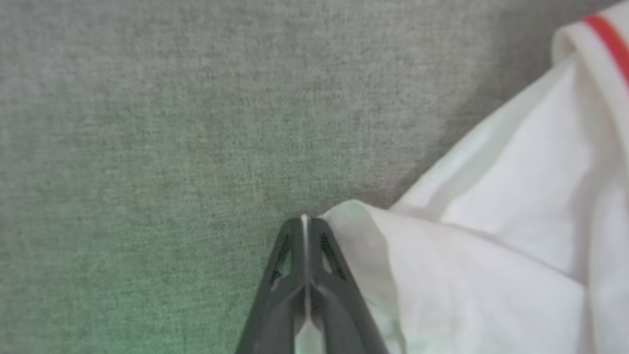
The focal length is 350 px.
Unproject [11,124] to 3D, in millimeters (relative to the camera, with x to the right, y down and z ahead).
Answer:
(-92, -16, 100)

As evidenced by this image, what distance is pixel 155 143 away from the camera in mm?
105

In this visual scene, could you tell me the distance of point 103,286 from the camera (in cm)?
10.7

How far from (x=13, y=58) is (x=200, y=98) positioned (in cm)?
5.7

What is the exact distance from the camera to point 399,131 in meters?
0.114

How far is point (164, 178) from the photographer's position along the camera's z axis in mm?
106

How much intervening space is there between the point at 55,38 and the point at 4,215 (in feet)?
0.186

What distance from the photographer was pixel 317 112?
0.359ft

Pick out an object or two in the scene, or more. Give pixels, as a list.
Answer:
- white sleeve [492, 299]

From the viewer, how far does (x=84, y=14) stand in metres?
0.100

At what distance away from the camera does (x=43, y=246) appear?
10.4cm

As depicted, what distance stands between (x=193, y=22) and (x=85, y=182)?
0.195ft

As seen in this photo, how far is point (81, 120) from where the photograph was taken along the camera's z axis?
4.05 inches

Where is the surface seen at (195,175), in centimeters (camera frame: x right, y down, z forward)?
(-3.7, 0.0, 10.7)
